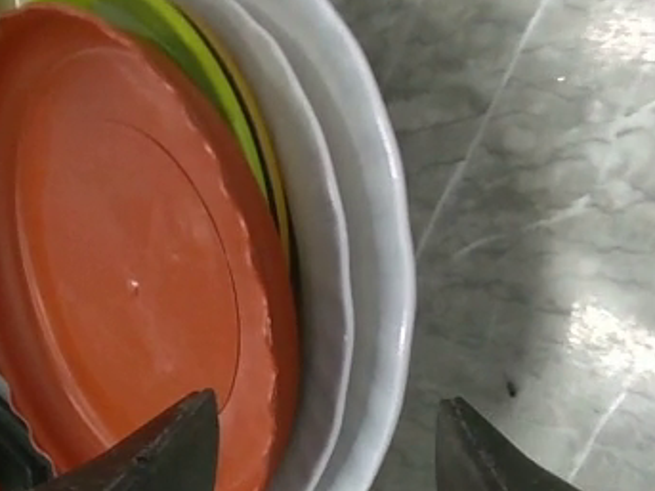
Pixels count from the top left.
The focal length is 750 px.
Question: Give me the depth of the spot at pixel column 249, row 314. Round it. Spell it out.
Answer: Eight inches

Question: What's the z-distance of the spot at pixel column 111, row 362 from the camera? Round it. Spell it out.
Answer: Eleven inches

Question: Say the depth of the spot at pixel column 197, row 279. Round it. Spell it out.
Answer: Nine inches

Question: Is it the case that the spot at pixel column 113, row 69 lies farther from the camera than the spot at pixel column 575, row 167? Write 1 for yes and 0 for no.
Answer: 1

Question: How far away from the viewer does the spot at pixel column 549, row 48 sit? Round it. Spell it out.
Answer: Eight inches

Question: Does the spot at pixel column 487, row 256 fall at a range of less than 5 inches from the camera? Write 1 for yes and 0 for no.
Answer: 0

